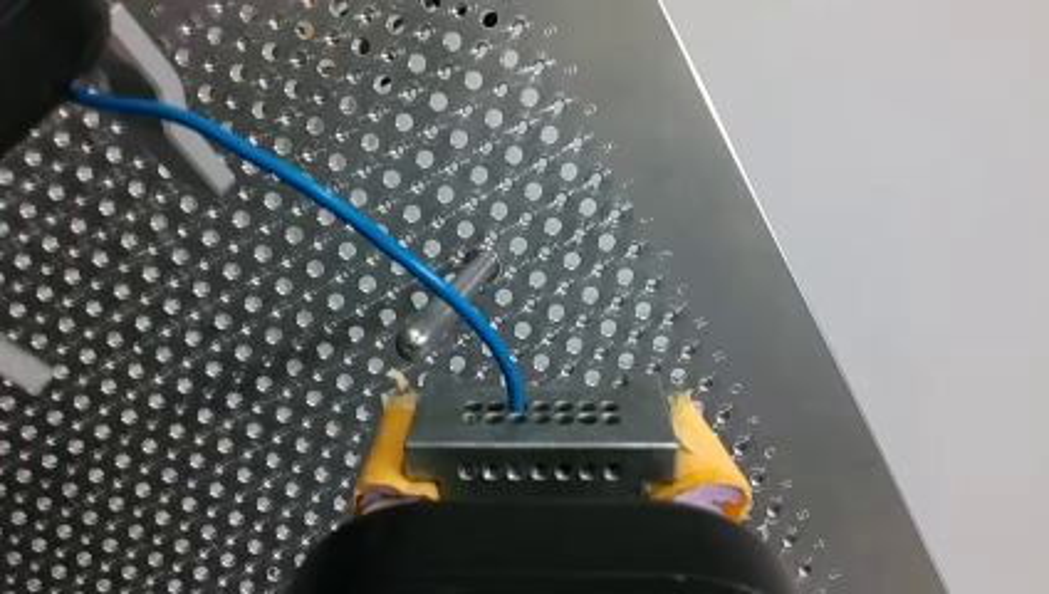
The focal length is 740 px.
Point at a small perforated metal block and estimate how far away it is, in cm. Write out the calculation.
Position in the image: (587, 444)
Opposite edges: (409, 449), (673, 434)
Size in the image = sqrt((673 - 409)^2 + (449 - 434)^2) = 264 px
True size: about 3.9 cm
Distance from the camera = focal length * true size / size in the image = 740 * 3.9 / 264 = 10.9 cm
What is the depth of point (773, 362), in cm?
38.1
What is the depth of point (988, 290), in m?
0.366
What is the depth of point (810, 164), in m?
0.359
